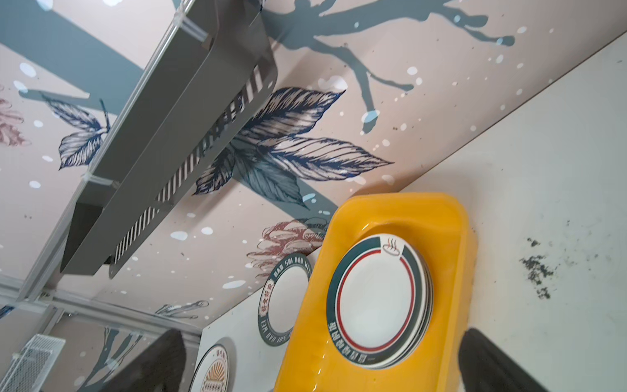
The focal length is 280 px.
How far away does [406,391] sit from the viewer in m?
0.365

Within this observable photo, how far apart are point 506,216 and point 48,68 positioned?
2.112 feet

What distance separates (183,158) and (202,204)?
299mm

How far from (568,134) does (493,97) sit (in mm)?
115

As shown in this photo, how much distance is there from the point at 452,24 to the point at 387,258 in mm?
328

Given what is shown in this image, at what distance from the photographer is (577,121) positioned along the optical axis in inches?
13.75

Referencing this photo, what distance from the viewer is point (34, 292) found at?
2.098 ft

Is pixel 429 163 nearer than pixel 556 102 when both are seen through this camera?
No

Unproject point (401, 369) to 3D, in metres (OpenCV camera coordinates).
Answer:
(0.118, 0.218, 0.381)

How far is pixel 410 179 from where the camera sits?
0.532 m

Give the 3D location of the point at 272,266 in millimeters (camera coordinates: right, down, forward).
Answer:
(-100, 161, 704)

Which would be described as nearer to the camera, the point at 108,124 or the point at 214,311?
the point at 108,124

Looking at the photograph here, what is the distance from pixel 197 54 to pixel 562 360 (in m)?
0.488

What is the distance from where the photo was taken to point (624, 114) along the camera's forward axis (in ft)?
1.033

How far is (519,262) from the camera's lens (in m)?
0.334

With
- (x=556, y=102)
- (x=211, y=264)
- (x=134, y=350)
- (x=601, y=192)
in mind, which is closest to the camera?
(x=601, y=192)

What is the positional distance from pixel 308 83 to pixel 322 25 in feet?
0.254

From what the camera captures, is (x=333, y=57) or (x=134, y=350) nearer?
(x=333, y=57)

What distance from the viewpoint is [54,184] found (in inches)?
19.88

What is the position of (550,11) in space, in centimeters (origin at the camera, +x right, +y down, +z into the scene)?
(31.4, -22.8, 34.9)

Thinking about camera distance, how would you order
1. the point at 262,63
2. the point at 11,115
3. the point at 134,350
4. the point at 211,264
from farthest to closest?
1. the point at 134,350
2. the point at 211,264
3. the point at 11,115
4. the point at 262,63

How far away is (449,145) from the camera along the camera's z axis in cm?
48.4

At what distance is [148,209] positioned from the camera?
0.346 metres
